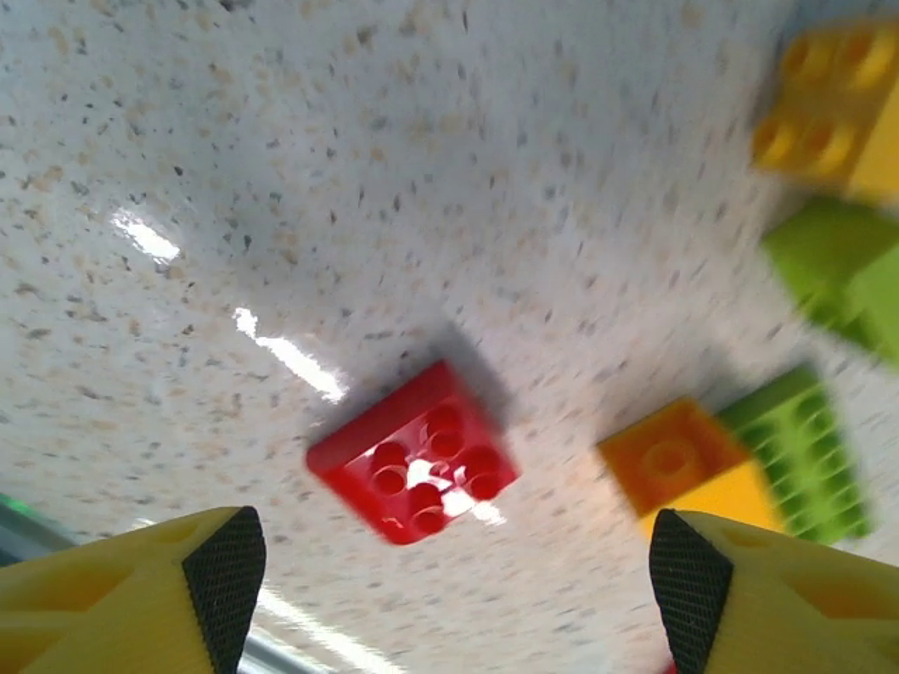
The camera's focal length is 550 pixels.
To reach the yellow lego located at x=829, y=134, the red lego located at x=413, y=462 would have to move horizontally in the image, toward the right.
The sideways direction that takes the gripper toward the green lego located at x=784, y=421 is right.
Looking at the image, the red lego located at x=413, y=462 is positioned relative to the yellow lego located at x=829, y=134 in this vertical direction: down.
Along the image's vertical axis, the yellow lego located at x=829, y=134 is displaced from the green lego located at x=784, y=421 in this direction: up.
